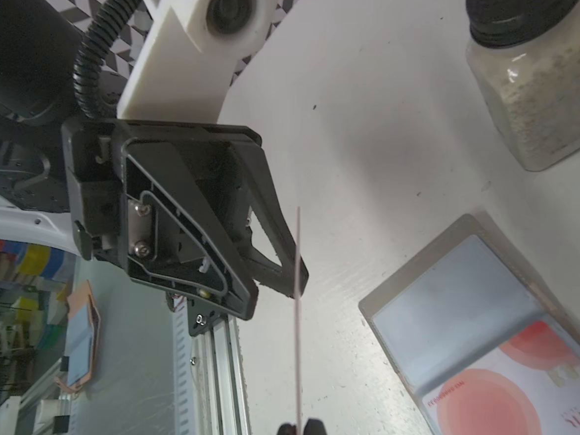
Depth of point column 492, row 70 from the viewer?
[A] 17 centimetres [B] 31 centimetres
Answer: A
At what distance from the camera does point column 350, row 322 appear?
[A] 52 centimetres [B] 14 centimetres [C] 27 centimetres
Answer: C
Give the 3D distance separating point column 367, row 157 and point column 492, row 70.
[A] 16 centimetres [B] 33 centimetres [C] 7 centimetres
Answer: A
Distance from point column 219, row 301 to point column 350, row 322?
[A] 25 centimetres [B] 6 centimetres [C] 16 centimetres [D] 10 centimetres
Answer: C
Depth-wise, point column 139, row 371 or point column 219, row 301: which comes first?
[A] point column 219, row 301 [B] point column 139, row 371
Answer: A
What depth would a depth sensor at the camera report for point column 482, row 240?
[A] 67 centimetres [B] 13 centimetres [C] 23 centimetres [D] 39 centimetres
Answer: C
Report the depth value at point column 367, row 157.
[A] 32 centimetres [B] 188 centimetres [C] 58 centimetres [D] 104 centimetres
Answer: A
